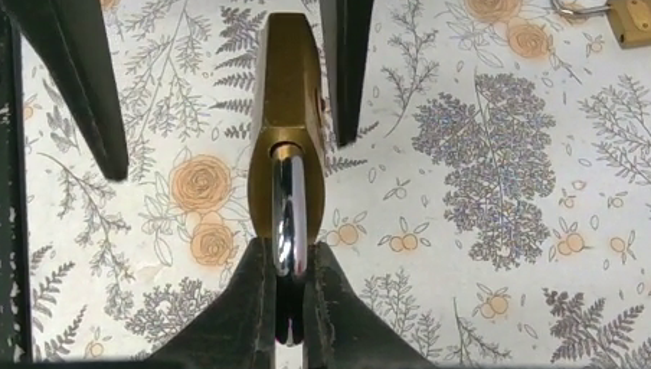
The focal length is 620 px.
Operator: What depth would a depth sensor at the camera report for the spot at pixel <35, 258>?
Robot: 37.7 centimeters
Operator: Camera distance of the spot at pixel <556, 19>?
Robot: 43.0 centimeters
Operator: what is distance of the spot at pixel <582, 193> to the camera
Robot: 38.2 centimeters
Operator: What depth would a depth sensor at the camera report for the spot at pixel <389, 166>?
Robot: 39.3 centimeters
